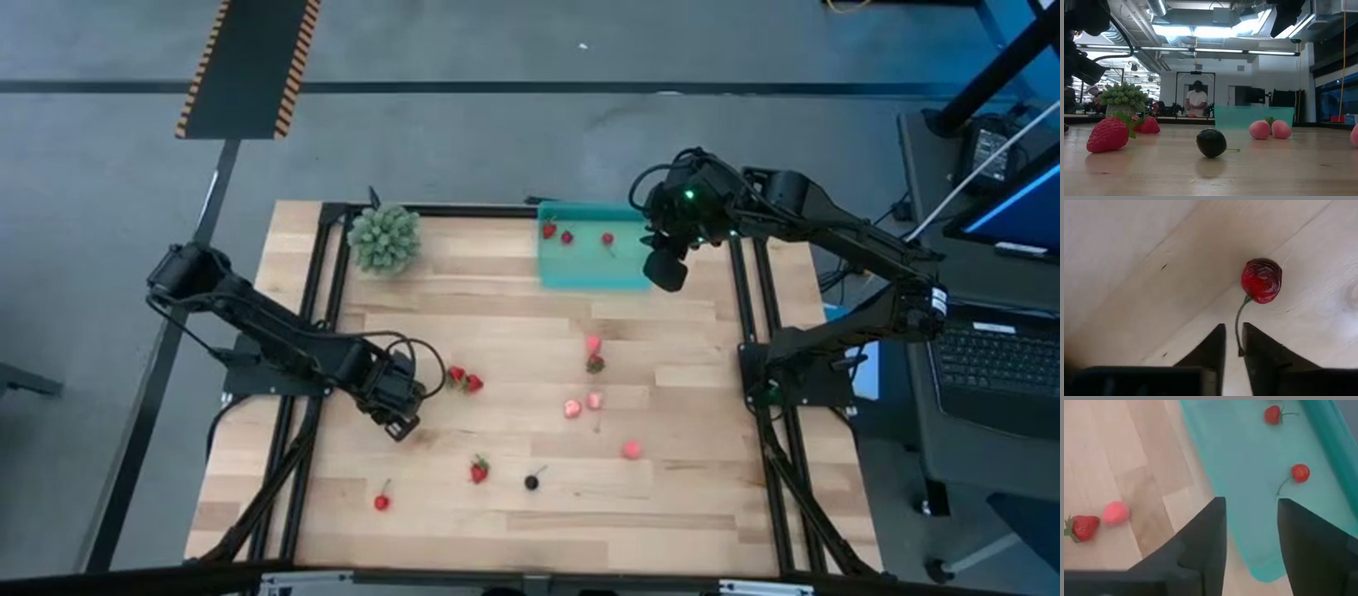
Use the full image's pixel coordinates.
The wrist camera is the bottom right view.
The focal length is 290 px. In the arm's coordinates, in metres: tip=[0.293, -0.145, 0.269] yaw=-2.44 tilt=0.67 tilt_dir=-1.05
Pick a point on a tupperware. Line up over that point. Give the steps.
Tupperware: pixel (1239, 442)
Spot straight below the gripper: (1198, 545)
Error right in the picture ≈ 0.054 m
Error up in the picture ≈ 0.139 m
Picture right, in the arm's axes = (cos(yaw), sin(yaw)) = (cos(-2.44), sin(-2.44)) = (-0.764, -0.645)
Picture up, in the arm's axes = (-sin(yaw), cos(yaw)) = (0.645, -0.764)
Move = error right · picture right + error up · picture up = 0.054 · (-0.764, -0.645) + 0.139 · (0.645, -0.764) = (0.048, -0.141) m
Goal = tip + move = (0.293, -0.145) + (0.048, -0.141) = (0.341, -0.286) m
Length of the move = √(0.048² + (-0.141)²) = 0.149 m
Lined up before moving (within 0.02 m)? 0.149 ≥ 0.02, so no
